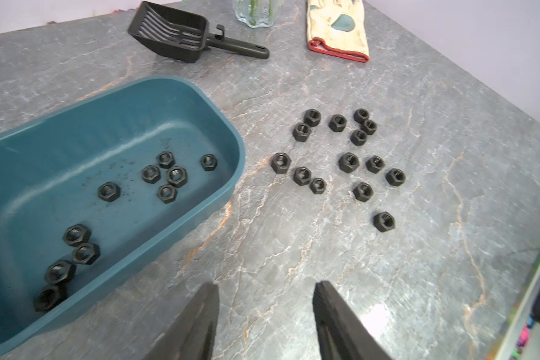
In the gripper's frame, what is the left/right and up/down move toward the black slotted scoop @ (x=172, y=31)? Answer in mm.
Left by 166 millimetres, up by 144 millimetres.
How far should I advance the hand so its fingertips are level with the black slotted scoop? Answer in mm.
Approx. 381 millimetres.
